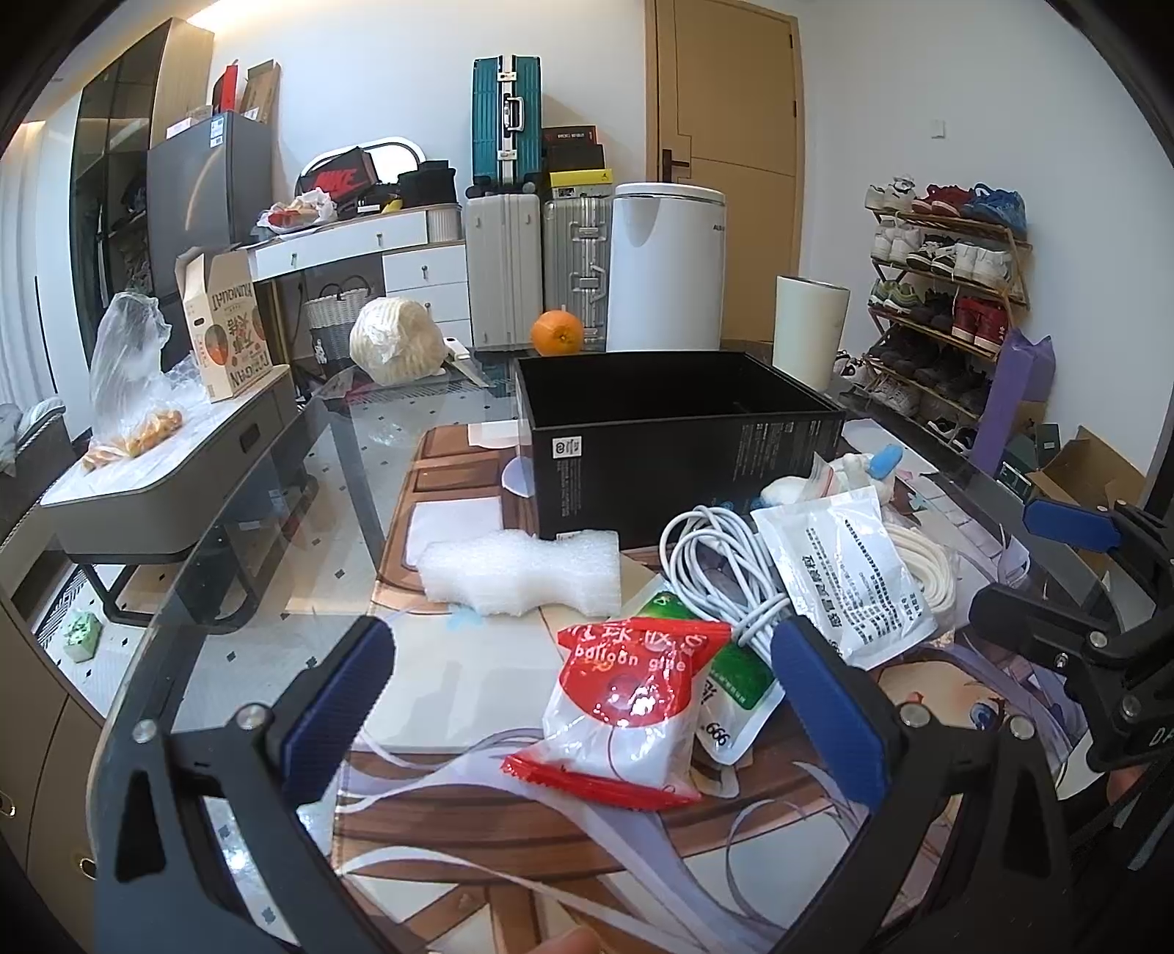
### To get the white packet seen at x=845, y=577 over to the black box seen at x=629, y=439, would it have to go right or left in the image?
left

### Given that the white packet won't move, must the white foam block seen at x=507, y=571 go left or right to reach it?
right

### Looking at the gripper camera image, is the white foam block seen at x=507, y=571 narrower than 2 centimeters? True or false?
false

